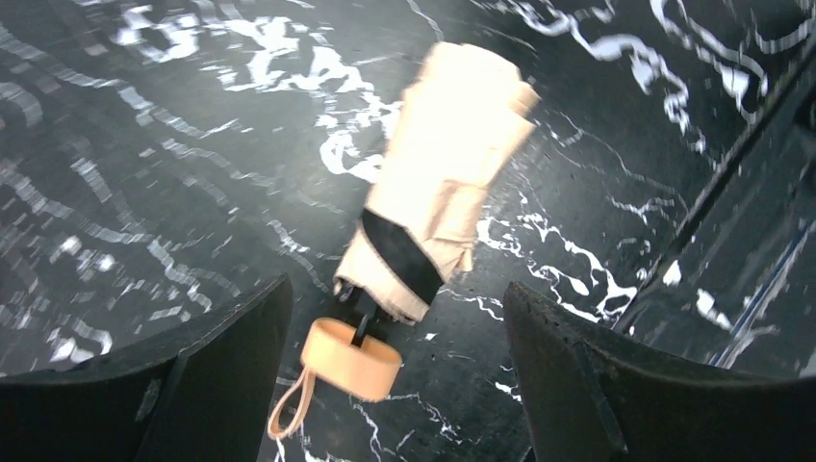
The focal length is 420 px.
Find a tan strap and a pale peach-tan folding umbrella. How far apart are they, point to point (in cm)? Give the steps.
Tan strap: pixel (276, 432), depth ≈ 25.0 cm
Pale peach-tan folding umbrella: pixel (463, 129), depth ≈ 19.4 cm
Gap in the image plane ≈ 19.8 cm
Depth gap = 25.0 - 19.4 = 5.6 cm
Straight-line distance = sqrt(gap in the image plane^2 + depth gap^2) = sqrt(19.8^2 + 5.6^2) = 20.6 cm
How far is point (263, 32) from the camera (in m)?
0.239
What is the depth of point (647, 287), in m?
0.267
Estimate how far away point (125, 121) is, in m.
0.237
